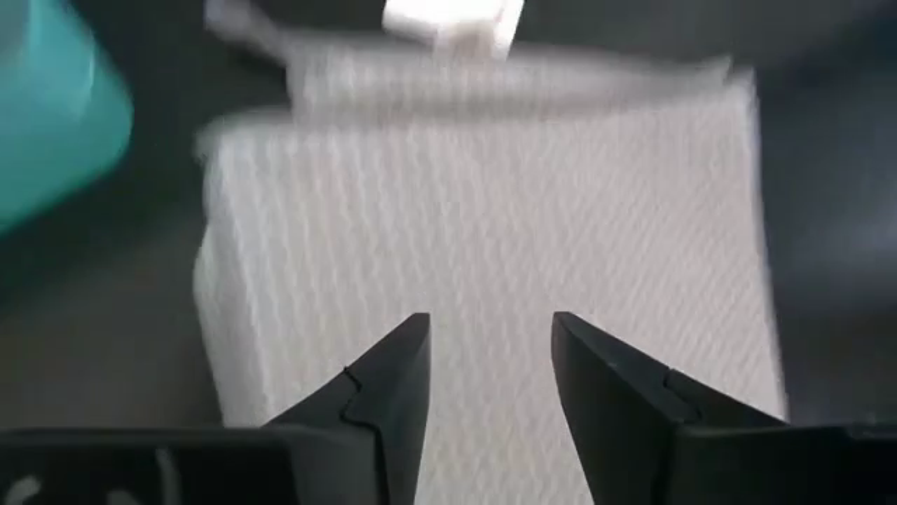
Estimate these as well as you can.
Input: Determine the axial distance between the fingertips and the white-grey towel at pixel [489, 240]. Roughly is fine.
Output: 7 cm
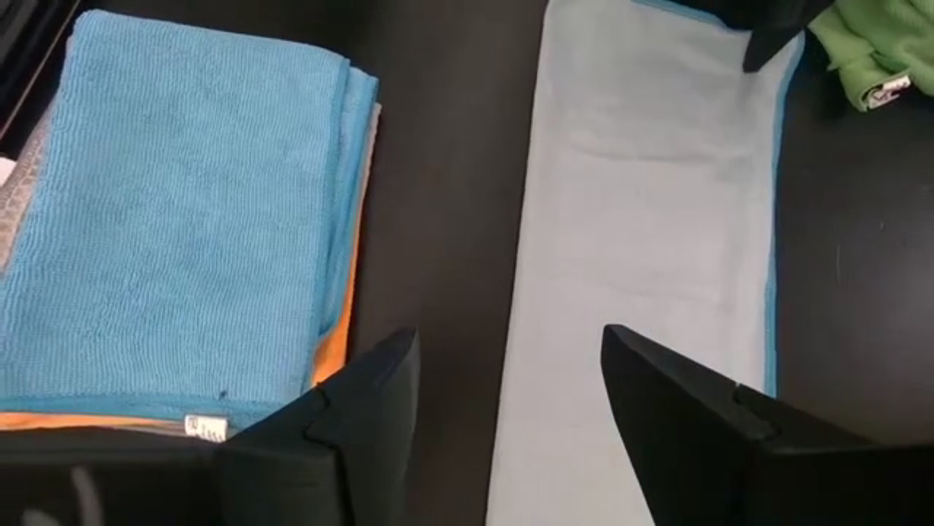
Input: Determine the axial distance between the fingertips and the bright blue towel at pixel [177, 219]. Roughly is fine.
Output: 14 cm
